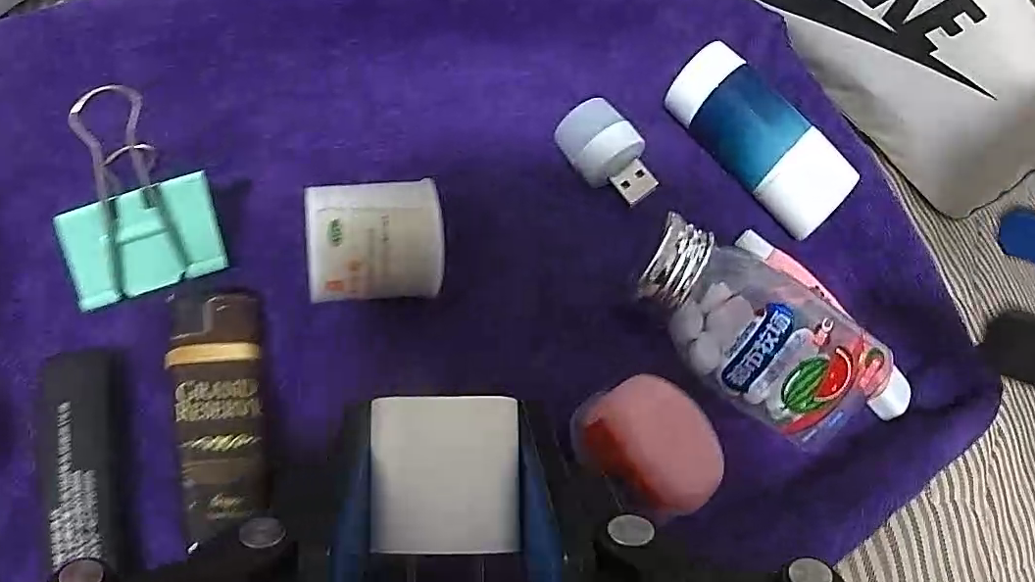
An arm moving in from the image's right side grabs the first object it reaches horizontally. Which is it, the pink sponge or the brown lighter?
A: the pink sponge
B: the brown lighter
A: the pink sponge
If a robot told to pick up whichever of the mint binder clip or the pink sponge is on the right grabbed the wrong one, which did it grab?
A: the mint binder clip
B: the pink sponge
A: the mint binder clip
Sweeping a vertical line from the image's left edge toward its right, would it reach the mint binder clip before the white roll?
A: no
B: yes
B: yes
Sweeping your eyes right to left across the picture, which one do you see second, the brown lighter or the white roll?
A: the white roll
B: the brown lighter
B: the brown lighter
